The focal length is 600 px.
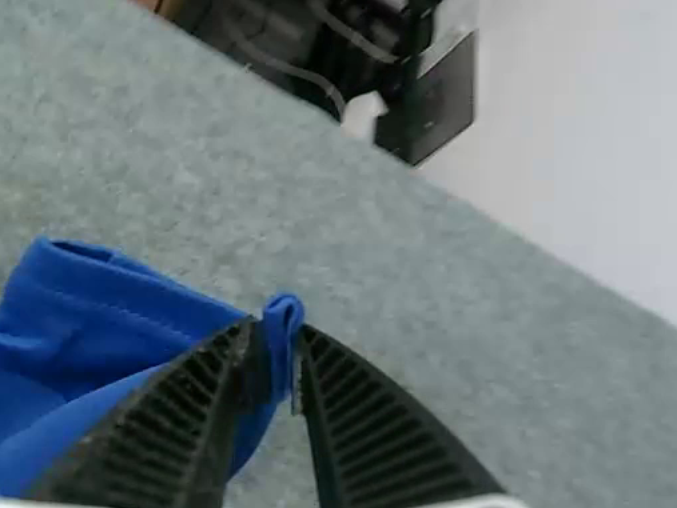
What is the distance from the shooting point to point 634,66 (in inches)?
28.03

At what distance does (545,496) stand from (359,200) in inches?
8.60

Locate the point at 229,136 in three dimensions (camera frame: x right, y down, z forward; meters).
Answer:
(-0.069, -0.074, 0.378)

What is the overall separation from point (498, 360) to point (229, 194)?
209 mm

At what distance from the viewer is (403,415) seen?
0.329 feet

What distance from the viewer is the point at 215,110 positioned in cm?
38.2

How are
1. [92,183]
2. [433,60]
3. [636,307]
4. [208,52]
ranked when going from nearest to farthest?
[92,183] → [208,52] → [636,307] → [433,60]

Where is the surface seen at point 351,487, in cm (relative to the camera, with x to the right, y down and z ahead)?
(0.2, 3.4, 8.9)

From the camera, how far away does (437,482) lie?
0.088 m

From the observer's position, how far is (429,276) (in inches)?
16.21

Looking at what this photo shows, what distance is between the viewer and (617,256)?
0.627 metres

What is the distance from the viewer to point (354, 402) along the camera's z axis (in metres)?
0.105

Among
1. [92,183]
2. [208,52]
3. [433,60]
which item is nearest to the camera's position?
[92,183]

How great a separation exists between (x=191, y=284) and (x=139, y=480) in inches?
9.84

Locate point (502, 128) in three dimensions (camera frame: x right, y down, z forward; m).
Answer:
(0.237, -0.182, 0.886)

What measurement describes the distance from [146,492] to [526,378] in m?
0.370

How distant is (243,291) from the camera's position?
0.343 m

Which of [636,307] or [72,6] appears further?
[636,307]

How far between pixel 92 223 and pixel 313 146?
15.6 centimetres

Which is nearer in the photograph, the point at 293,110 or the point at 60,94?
the point at 60,94

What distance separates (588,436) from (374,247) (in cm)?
19.3

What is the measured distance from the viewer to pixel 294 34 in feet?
4.519

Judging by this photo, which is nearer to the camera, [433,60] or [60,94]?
[60,94]
